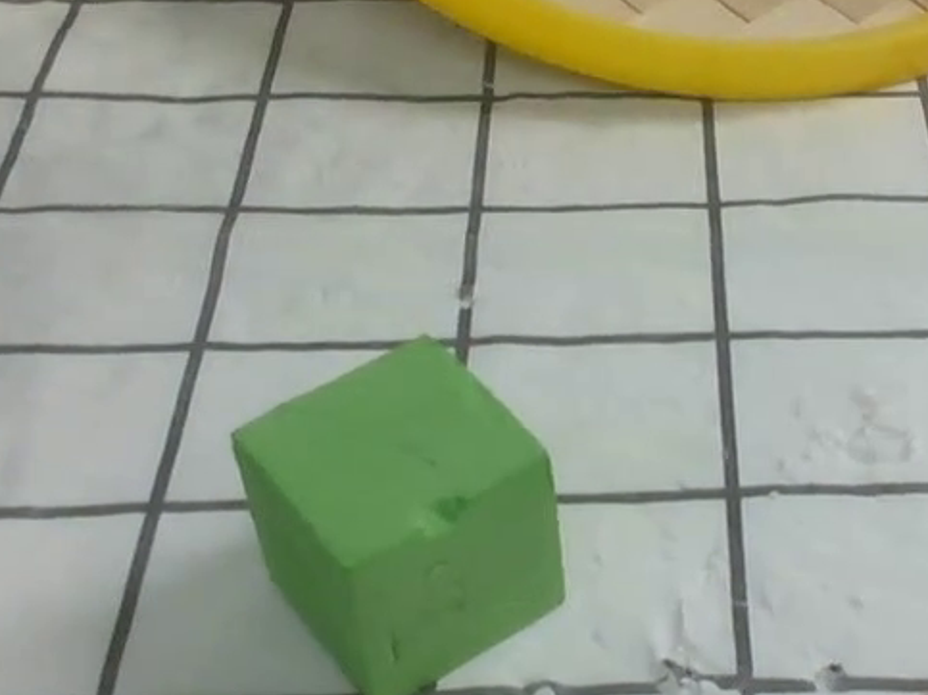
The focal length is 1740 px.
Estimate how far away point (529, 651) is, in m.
0.269
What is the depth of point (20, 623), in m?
0.274
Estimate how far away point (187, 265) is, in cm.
33.8
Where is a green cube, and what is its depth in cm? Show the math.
Location: (396, 473)
Edges: (330, 383), (487, 647)
Span in pixels = sqrt((487 - 330)^2 + (647 - 383)^2) = 307 px
Physical span ≈ 4.7 cm
Depth = focal length * physical span / span in pixels = 1740 * 4.7 / 307 = 26.6 cm
